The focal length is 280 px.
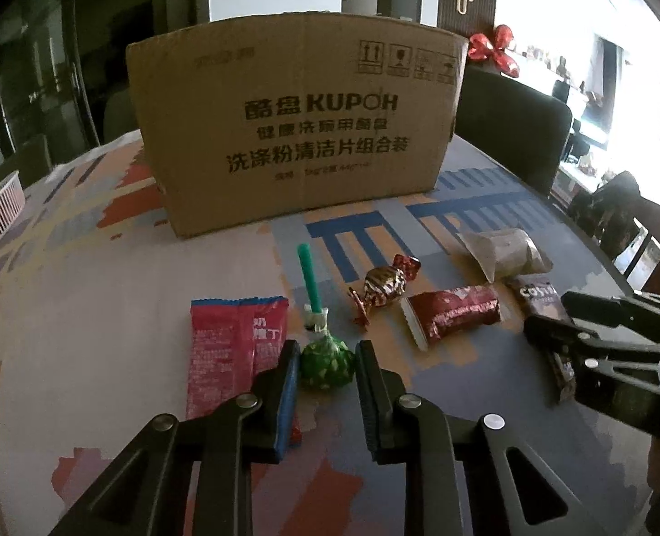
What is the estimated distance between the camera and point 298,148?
17.6 centimetres

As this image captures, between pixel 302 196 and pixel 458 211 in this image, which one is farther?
pixel 458 211

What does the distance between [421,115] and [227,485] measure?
232 millimetres

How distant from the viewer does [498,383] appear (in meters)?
0.125

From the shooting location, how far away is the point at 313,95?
0.493 ft

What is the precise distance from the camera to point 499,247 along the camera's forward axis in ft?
0.541

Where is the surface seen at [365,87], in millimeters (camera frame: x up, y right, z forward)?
(118, 23, 155)

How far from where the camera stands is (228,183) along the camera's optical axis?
17.7 cm

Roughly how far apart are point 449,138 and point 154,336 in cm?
26.5

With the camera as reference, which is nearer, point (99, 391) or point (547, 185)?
point (99, 391)

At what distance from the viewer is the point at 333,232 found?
20.6cm

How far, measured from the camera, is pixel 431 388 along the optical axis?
12.6cm

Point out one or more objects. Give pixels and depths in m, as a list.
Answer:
- white pack (504, 251): 0.163 m
- foil candy (383, 285): 0.150 m
- dark red bar (456, 315): 0.135 m
- red packet (229, 351): 0.121 m
- green lollipop (326, 363): 0.114 m
- cardboard box (294, 133): 0.166 m

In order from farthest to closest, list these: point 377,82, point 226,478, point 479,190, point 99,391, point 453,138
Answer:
1. point 453,138
2. point 479,190
3. point 377,82
4. point 99,391
5. point 226,478

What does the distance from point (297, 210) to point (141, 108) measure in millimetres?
140

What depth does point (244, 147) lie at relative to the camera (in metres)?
0.162

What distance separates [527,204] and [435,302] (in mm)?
224

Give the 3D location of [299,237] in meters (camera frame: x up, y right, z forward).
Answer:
(0.022, -0.022, 0.201)
